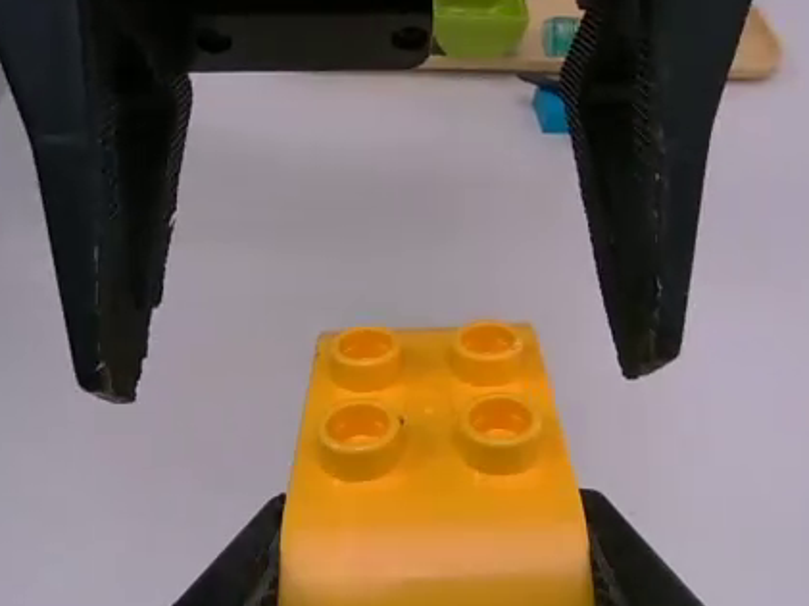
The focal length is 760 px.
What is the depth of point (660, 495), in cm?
32.8
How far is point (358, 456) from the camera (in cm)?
8.3
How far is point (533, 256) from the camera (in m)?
0.413
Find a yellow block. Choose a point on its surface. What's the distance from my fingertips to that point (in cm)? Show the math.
Where the fingertips would meet: at (440, 535), depth ≈ 9.5 cm
Yellow block: at (435, 558), depth ≈ 7.4 cm
Forward = object depth − fingertip depth = 7.4 − 9.5 = -2.1 cm
Right of the fingertips ≈ -0.1 cm
Down from the fingertips ≈ -0.5 cm
Total distance = √(forward² + right² + down²) = √((-2.1)² + (-0.1)² + (-0.5)²) = 2.2 cm
